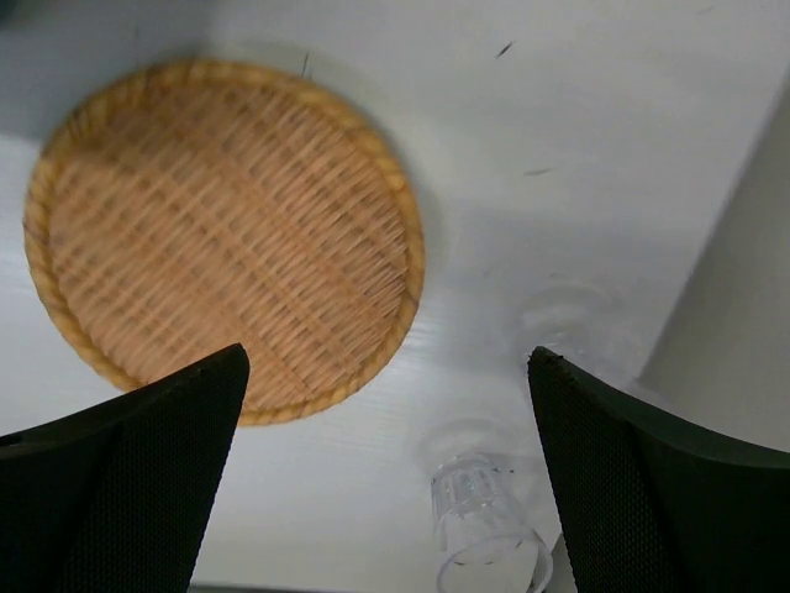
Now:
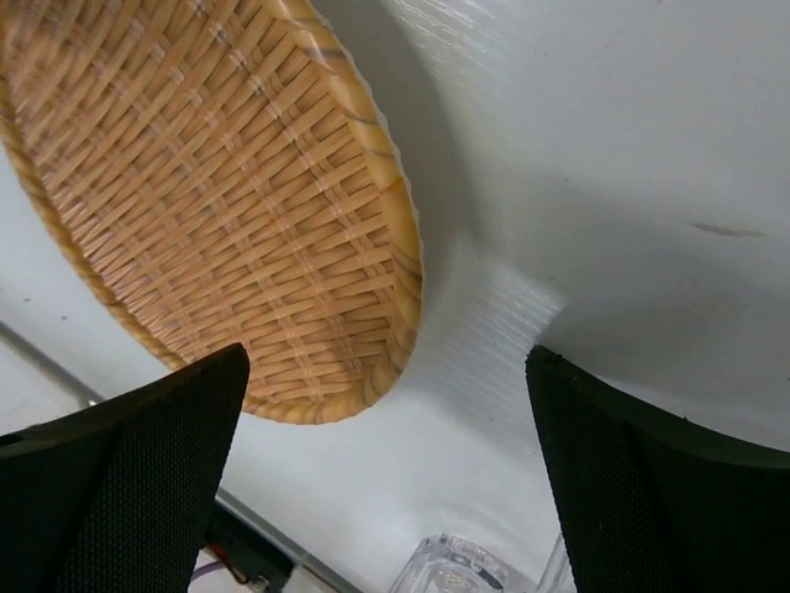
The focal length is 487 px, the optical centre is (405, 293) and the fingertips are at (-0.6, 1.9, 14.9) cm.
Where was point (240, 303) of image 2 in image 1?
[270, 332]
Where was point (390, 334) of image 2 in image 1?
[405, 286]
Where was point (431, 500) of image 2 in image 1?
[431, 435]
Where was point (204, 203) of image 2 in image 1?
[234, 260]
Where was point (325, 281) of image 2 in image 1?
[347, 276]
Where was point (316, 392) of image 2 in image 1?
[352, 365]
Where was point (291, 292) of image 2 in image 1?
[318, 298]
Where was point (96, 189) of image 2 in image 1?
[123, 285]
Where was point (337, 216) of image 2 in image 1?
[357, 224]
